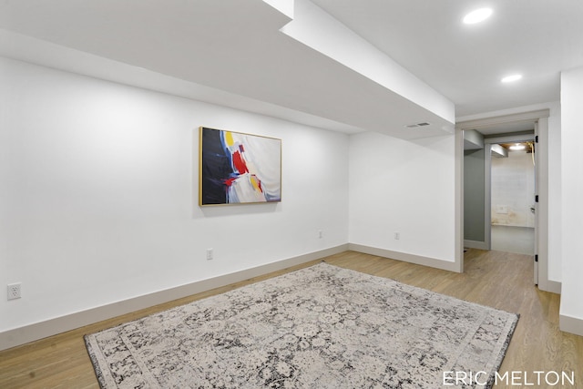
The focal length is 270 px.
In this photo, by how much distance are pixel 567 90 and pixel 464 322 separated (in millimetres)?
2389

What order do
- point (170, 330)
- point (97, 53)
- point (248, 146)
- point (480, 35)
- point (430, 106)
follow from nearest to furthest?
1. point (97, 53)
2. point (480, 35)
3. point (170, 330)
4. point (430, 106)
5. point (248, 146)

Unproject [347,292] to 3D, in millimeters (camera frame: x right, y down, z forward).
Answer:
(693, 1217, 3340)

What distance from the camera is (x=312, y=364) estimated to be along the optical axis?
6.54 feet

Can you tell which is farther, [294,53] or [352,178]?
[352,178]

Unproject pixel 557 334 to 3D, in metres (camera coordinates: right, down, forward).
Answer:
(2.39, 1.26, 2.42)

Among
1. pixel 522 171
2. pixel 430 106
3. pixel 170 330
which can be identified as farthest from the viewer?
pixel 522 171

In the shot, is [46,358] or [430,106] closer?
[46,358]

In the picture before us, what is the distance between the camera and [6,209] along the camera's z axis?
2.25 meters

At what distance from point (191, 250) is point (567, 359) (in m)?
3.64

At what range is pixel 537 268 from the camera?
142 inches

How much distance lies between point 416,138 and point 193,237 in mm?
3873

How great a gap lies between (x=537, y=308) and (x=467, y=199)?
3559 mm

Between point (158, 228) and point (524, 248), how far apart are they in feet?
23.7

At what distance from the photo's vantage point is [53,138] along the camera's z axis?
2.46 m

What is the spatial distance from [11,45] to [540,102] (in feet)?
18.2

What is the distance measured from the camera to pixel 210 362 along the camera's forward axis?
2.03 m

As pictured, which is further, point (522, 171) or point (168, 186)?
point (522, 171)

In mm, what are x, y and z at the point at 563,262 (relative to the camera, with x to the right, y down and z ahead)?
(2559, 643, 2541)

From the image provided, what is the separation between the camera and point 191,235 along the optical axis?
3357 millimetres

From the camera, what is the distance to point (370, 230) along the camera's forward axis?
17.7ft

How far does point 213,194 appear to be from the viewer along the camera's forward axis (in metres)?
3.50

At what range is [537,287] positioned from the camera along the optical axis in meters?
3.58
